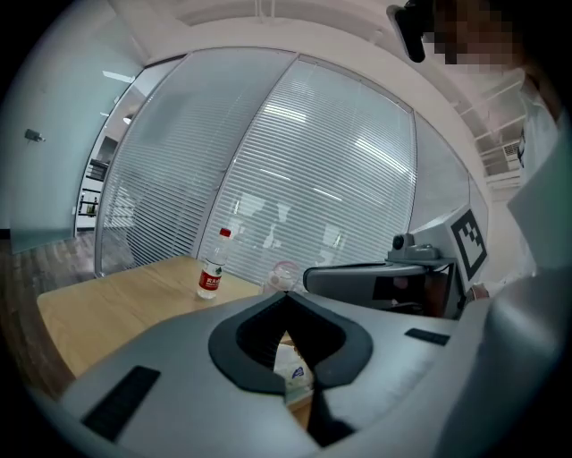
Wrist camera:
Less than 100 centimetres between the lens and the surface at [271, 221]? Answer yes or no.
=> Yes
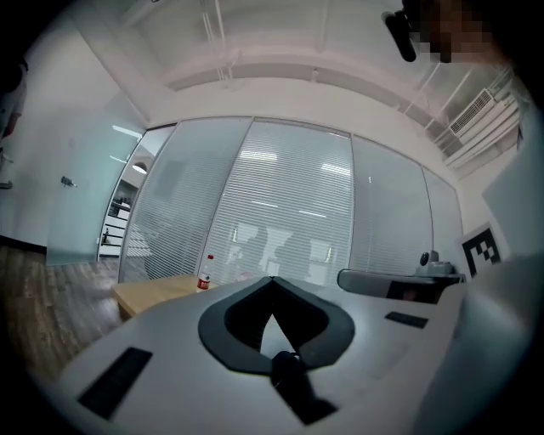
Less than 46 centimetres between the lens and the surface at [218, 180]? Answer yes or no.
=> No
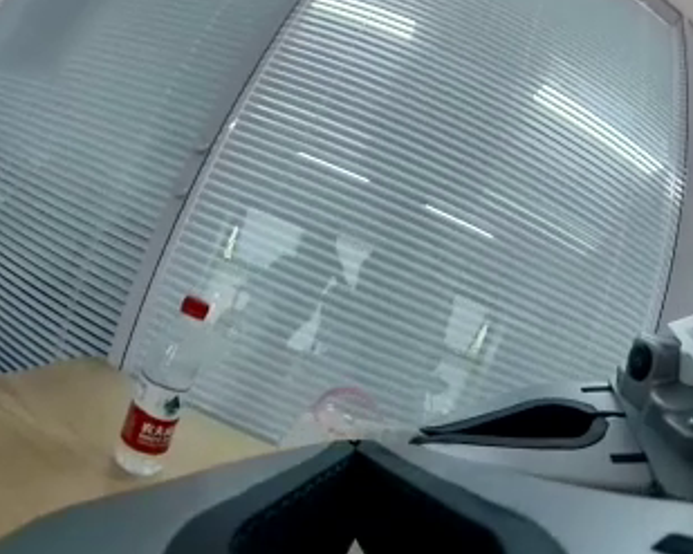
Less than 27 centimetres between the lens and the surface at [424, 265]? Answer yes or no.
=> No
